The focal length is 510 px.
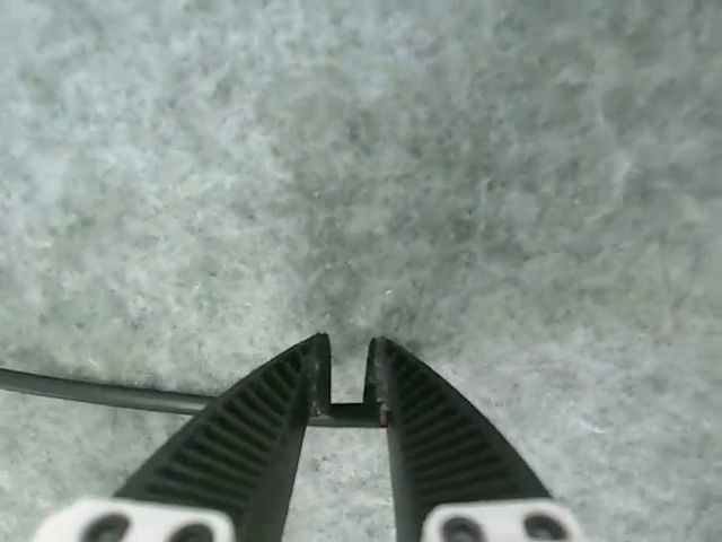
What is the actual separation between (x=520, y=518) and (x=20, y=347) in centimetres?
15.1

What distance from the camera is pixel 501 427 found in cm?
13.0

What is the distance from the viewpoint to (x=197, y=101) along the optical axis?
0.12 metres

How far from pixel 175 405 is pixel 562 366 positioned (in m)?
0.10

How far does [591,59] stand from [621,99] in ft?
0.03

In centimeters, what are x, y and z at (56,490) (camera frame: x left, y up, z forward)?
(10.0, -7.6, 17.2)

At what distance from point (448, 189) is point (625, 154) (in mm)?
36

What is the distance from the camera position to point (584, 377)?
12.2cm

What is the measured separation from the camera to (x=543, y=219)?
0.369ft

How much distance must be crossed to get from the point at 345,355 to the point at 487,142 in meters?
0.06

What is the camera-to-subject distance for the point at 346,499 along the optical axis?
5.74 inches

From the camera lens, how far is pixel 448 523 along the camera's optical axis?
0.07 metres

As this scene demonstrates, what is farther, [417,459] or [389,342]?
[389,342]

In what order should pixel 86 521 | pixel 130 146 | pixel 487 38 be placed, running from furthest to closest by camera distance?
1. pixel 130 146
2. pixel 487 38
3. pixel 86 521

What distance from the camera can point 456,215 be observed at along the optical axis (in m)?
0.12

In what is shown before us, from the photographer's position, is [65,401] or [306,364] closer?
[306,364]

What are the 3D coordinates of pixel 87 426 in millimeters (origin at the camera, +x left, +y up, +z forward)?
(84, -50, 160)

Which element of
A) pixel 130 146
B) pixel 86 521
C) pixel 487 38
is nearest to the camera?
pixel 86 521

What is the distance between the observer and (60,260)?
0.468ft

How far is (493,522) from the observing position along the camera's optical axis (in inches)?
2.88

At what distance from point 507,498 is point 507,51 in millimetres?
83

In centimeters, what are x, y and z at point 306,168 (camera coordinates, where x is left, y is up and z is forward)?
(1.2, 2.3, 11.9)

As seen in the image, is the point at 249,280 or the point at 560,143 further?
the point at 249,280
